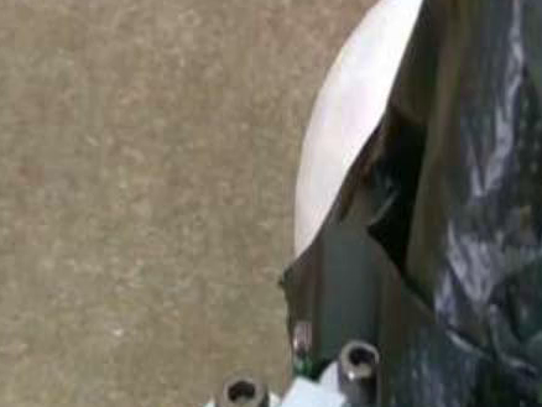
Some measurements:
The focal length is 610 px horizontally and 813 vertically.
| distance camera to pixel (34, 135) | 0.347 meters |
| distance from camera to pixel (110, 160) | 0.360 meters |
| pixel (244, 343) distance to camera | 0.377 meters |
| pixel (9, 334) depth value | 0.338 meters |
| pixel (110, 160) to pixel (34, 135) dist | 0.041 meters |
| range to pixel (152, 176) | 0.366 meters |
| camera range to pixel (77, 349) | 0.347 meters |
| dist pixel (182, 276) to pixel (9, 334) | 0.094 meters |
